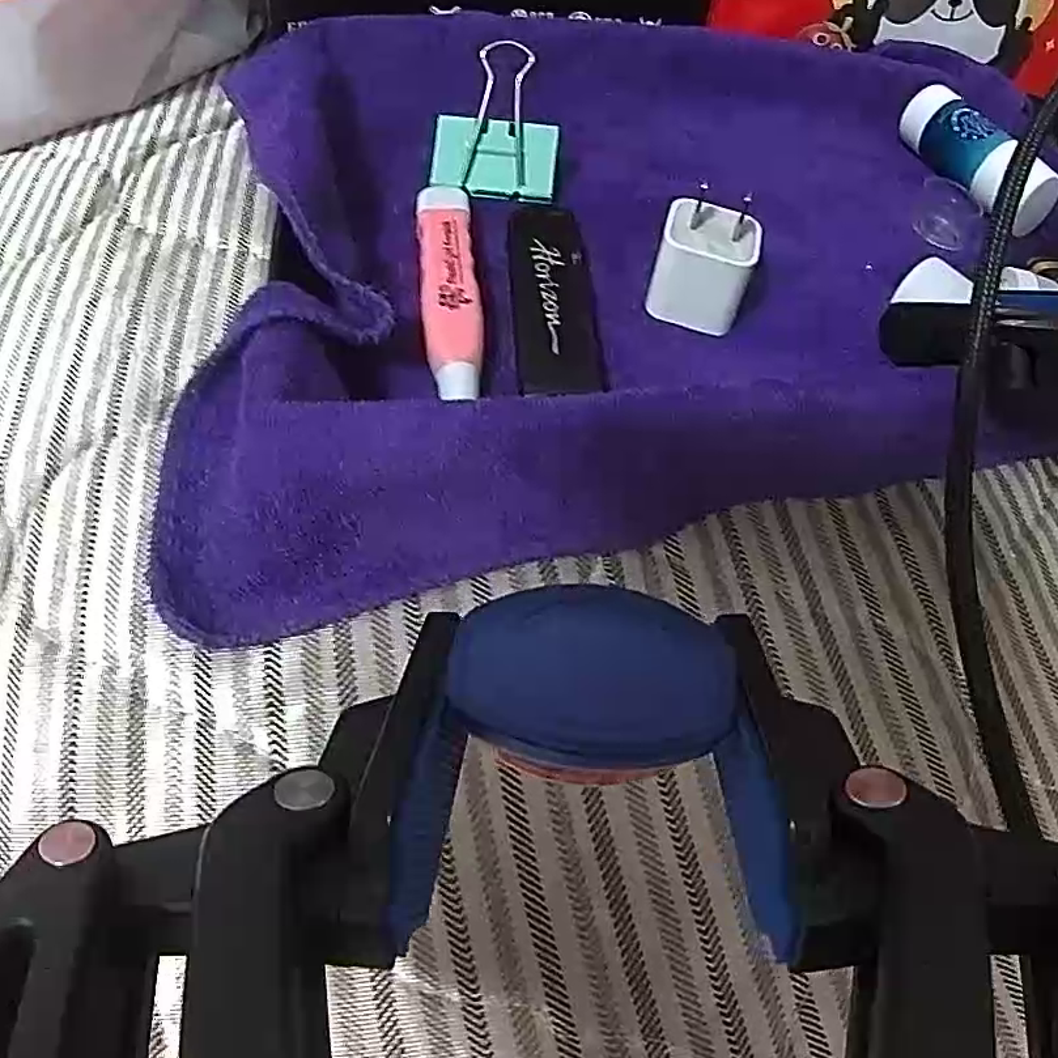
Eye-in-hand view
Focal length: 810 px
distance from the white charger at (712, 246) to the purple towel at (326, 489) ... 125 mm
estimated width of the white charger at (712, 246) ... 27 mm
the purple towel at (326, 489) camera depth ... 157 mm
